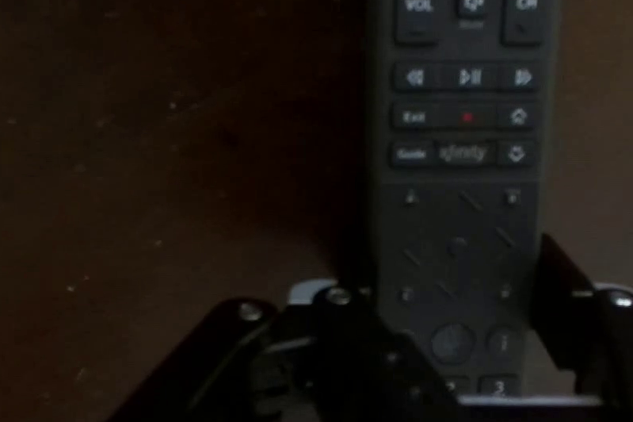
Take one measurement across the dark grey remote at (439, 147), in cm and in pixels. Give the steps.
Actual span: about 4.2 cm
Edge pixels: (369, 143), (544, 154)
Apparent span = sqrt((544 - 369)^2 + (154 - 143)^2) = 175 px
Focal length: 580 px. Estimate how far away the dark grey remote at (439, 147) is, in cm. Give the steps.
Distance from the camera = focal length * actual span / apparent span = 580 * 4.2 / 175 = 13.9 cm
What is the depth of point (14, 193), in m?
0.152
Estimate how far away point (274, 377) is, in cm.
11.6
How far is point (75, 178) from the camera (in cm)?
15.3
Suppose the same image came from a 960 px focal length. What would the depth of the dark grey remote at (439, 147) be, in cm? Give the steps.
Distance from the camera = focal length * actual span / apparent span = 960 * 4.2 / 175 = 23.0 cm
